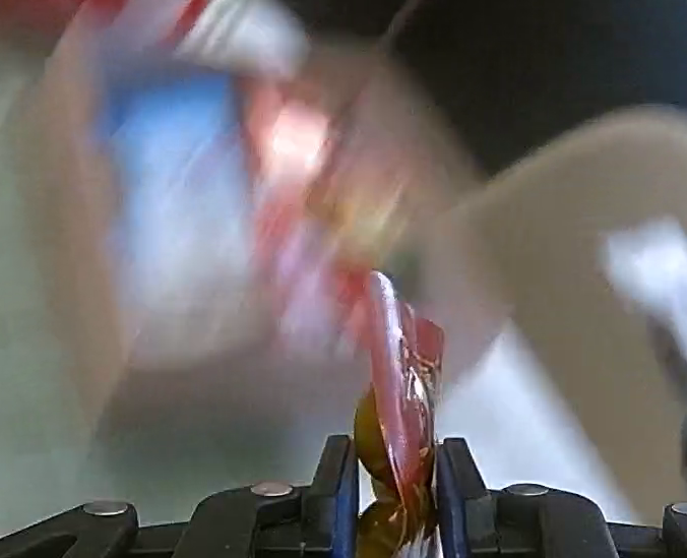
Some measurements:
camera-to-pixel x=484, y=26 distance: 230.6 cm
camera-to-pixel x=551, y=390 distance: 75.9 cm
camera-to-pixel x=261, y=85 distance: 41.9 cm
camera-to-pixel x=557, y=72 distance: 212.1 cm
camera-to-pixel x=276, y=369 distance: 30.8 cm
